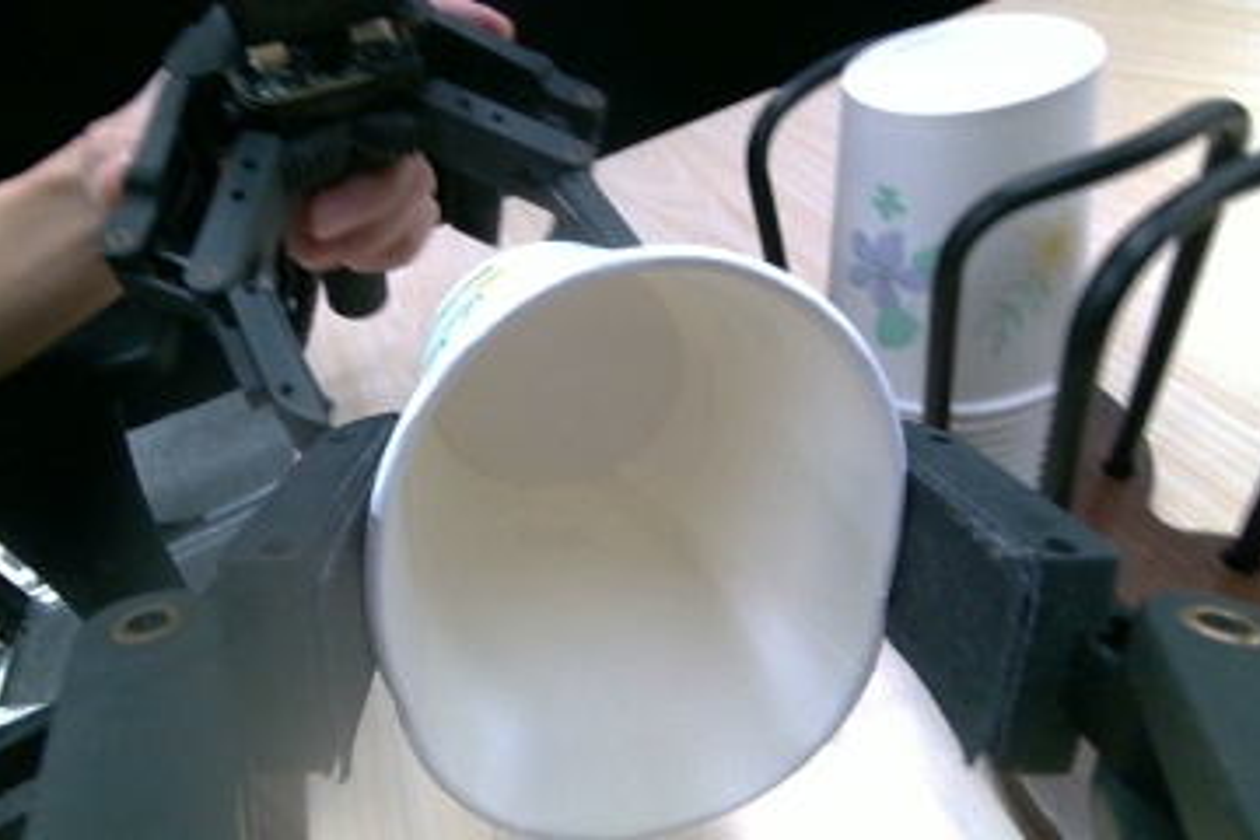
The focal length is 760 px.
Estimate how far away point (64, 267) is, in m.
0.311
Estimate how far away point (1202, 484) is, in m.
0.226
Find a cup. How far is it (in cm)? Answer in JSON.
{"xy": [635, 502], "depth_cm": 15.5}
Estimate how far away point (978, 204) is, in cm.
14.8
